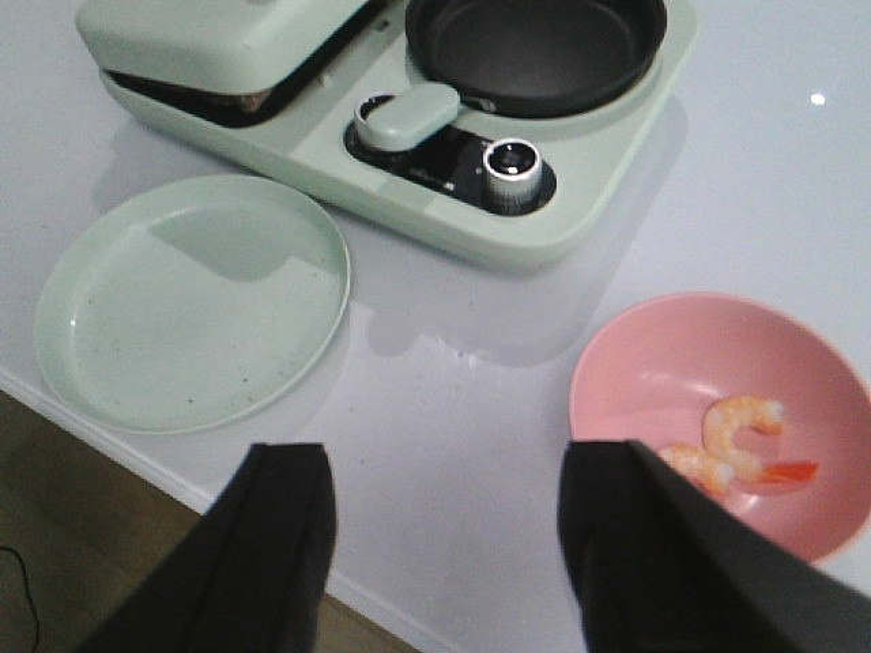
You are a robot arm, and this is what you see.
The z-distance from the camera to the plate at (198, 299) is 41.6 centimeters.
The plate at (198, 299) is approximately 18.4 centimeters in width.
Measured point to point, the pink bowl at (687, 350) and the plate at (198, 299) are 28.7 centimeters apart.
